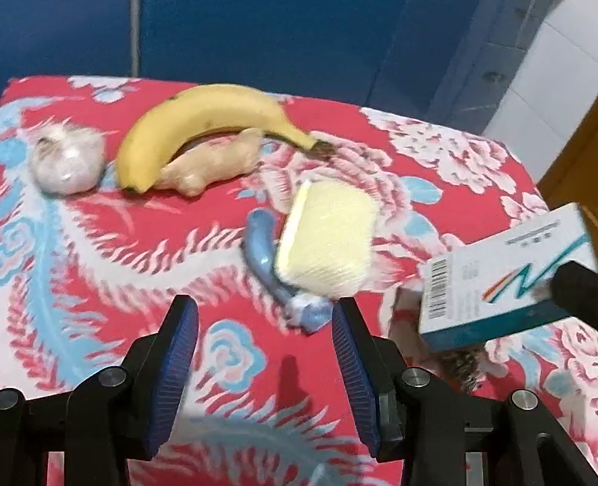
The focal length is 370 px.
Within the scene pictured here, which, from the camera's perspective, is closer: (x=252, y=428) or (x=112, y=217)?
(x=252, y=428)

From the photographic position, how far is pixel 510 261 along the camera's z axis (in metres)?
0.152

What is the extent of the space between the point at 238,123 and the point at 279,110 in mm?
35

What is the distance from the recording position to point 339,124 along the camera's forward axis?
330mm

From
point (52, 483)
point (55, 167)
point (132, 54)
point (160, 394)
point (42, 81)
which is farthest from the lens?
point (132, 54)

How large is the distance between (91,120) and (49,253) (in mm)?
134

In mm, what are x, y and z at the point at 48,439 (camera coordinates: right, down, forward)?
(-56, 47, 63)

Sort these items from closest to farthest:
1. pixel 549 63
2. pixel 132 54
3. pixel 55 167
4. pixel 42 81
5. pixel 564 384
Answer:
pixel 55 167, pixel 564 384, pixel 42 81, pixel 132 54, pixel 549 63

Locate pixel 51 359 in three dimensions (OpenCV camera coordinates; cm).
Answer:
(-12.4, 6.3, 15.3)

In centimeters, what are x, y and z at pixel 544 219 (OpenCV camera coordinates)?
(11.8, -0.8, 15.1)

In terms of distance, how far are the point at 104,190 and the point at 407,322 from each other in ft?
0.696

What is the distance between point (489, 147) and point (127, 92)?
391mm

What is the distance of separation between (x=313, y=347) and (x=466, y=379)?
0.315ft

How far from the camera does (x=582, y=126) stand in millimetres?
931

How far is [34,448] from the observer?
0.060 meters

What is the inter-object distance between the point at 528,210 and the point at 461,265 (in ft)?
0.735

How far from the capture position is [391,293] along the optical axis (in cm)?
23.0

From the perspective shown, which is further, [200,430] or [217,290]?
[217,290]

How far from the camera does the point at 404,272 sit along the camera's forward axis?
24.3cm

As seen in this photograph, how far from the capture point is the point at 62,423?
6.5 cm

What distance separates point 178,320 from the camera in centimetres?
10.4

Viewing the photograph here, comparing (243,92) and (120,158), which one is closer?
(120,158)

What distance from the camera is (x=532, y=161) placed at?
1.175 m
